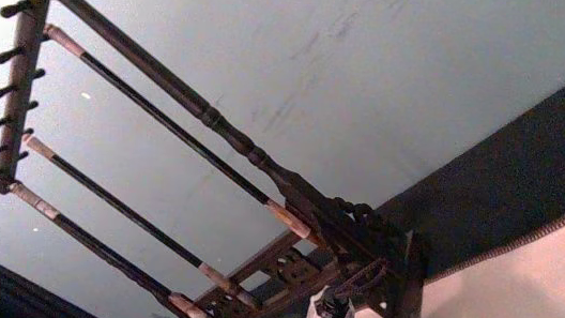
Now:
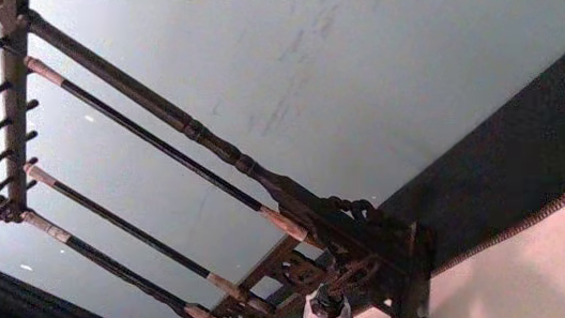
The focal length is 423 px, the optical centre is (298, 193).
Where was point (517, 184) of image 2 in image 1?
[515, 203]
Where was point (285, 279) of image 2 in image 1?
[277, 275]
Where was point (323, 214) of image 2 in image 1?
[328, 214]
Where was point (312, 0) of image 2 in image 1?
[333, 4]
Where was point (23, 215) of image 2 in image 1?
[11, 187]
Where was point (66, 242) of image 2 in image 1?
[54, 219]
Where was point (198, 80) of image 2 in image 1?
[205, 70]
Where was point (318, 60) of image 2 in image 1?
[329, 63]
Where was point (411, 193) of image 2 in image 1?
[404, 203]
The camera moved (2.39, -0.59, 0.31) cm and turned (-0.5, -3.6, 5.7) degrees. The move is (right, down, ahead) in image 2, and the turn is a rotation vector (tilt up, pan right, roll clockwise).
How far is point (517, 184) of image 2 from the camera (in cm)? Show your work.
Match in image 1: (515, 203)
Lens distortion: small
With the camera's turn undone = (515, 203) rotated by (0.5, 3.6, -5.7) degrees = (549, 176)
Parallax in x = 549 - 517 = 32 px
Pixels from centre = 549 - 298 = 251 px
Depth = (focal length * move right - pixels from centre * move ahead) / parallax = (423 * 2.39 - 251 * 0.31) / 32 = (1010.97 - 77.81) / 32 = 933.16 / 32 = 29.2 cm
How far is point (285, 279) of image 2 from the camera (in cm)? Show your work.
Match in image 1: (277, 275)
Lens distortion: small
With the camera's turn undone = (277, 275) rotated by (0.5, 3.6, -5.7) degrees = (312, 271)
Parallax in x = 312 - 285 = 27 px
Pixels from centre = 312 - 298 = 14 px
Depth = (focal length * move right - pixels from centre * move ahead) / parallax = (423 * 2.39 - 14 * 0.31) / 27 = (1010.97 - 4.34) / 27 = 1006.63 / 27 = 37.3 cm
